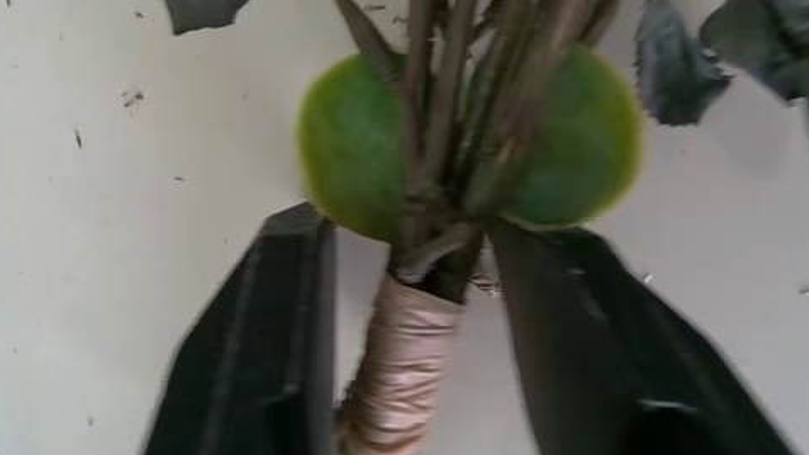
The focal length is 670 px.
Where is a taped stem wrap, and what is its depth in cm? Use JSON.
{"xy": [399, 374], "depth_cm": 9.4}
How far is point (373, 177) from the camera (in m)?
0.091
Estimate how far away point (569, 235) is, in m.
0.089
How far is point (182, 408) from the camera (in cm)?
6.3
